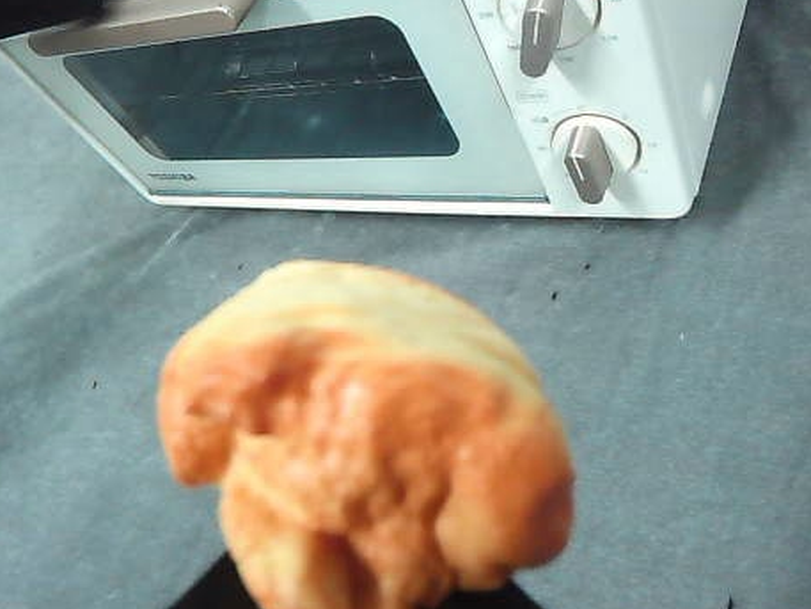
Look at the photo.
How far is the bread from where the picture was taken?
A) 5.3 cm
B) 7.8 cm
-> B
gripper aperture needed for the bread?
A) 6.8 cm
B) 4.2 cm
C) 11.0 cm
D) 2.6 cm
-> B
